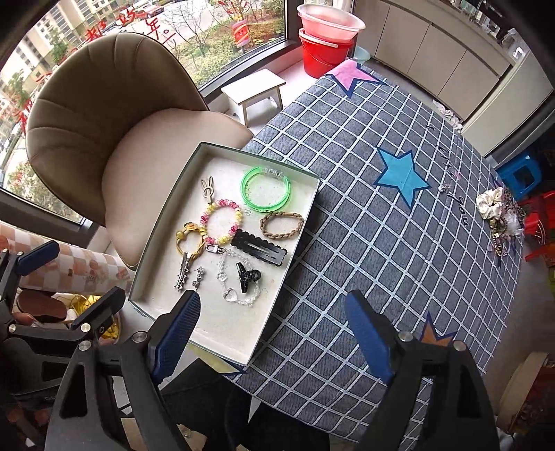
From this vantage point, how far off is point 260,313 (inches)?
about 11.6 in

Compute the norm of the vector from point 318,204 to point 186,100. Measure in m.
about 0.525 m

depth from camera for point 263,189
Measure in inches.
about 13.1 in

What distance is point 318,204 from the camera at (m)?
about 0.330 m

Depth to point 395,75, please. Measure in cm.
about 108.6 cm

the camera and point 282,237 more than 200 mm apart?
yes

